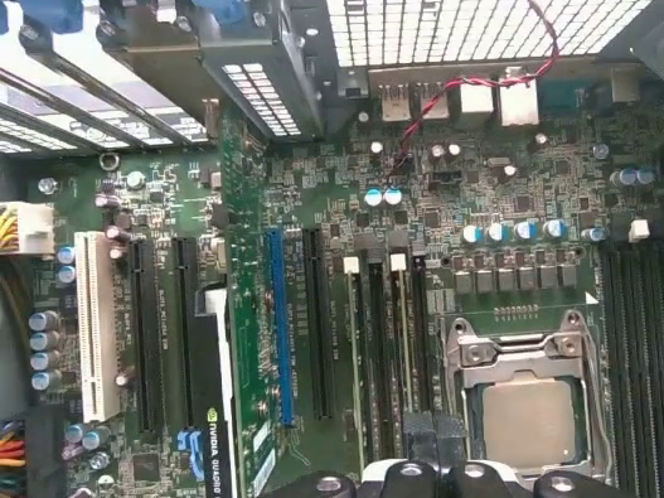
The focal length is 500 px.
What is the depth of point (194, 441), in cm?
22.2
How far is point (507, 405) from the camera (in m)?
0.237
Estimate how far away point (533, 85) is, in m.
0.220
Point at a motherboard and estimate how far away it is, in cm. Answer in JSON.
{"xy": [348, 285], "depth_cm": 22.3}
